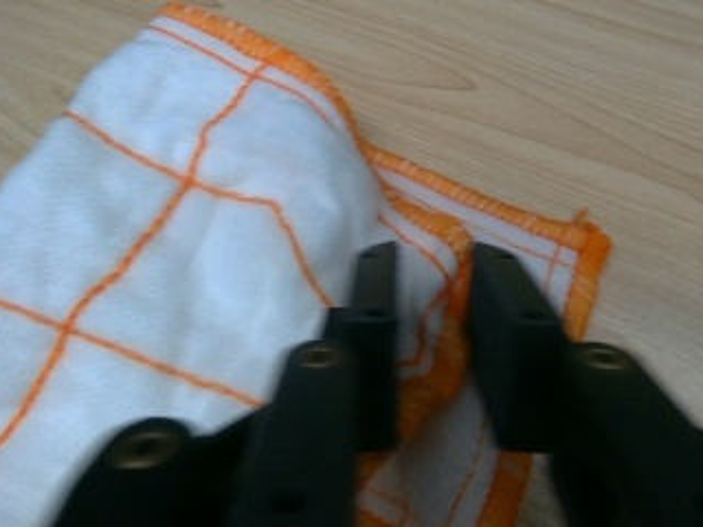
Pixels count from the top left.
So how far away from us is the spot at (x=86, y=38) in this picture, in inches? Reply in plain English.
The distance from the camera to the spot at (x=86, y=38) is 6.8 in.
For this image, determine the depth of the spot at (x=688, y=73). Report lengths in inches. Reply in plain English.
The camera is separated from the spot at (x=688, y=73) by 5.5 in.
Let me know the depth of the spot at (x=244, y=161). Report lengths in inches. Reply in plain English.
The depth of the spot at (x=244, y=161) is 3.9 in.
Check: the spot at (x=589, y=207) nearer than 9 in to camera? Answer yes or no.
Yes.
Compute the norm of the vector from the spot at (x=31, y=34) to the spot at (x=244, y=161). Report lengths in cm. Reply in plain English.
The spot at (x=31, y=34) and the spot at (x=244, y=161) sit about 13.6 cm from each other.
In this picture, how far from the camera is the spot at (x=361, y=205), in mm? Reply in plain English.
The spot at (x=361, y=205) has a depth from the camera of 99 mm.
